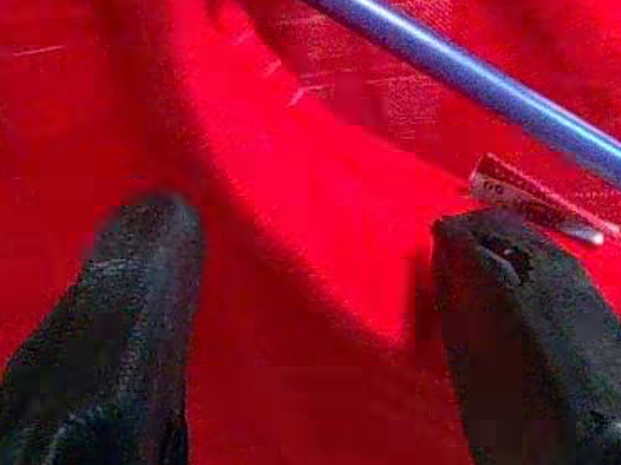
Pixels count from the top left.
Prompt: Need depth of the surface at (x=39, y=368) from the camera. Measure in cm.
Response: 6.5

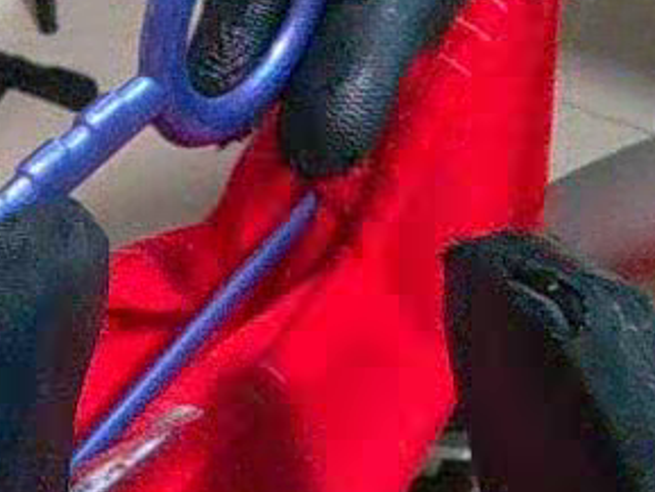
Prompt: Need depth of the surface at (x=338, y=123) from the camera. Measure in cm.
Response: 13.5

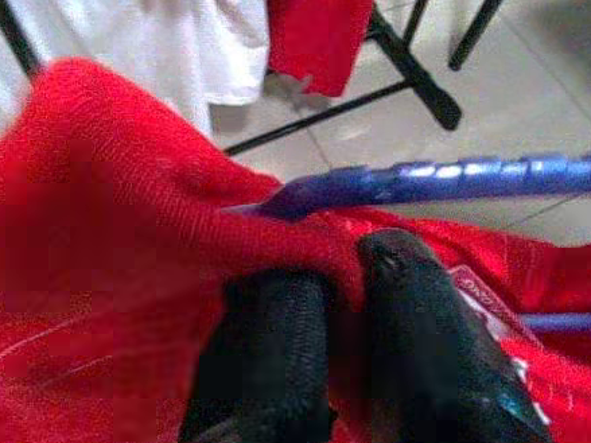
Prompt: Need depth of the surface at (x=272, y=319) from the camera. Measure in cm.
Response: 6.5

